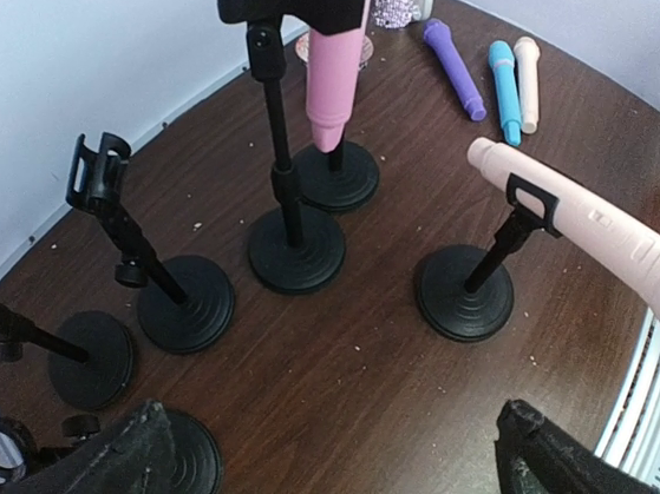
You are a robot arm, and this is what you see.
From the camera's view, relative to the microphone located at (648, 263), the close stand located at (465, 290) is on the left.
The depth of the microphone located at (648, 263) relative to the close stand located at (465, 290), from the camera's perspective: closer.
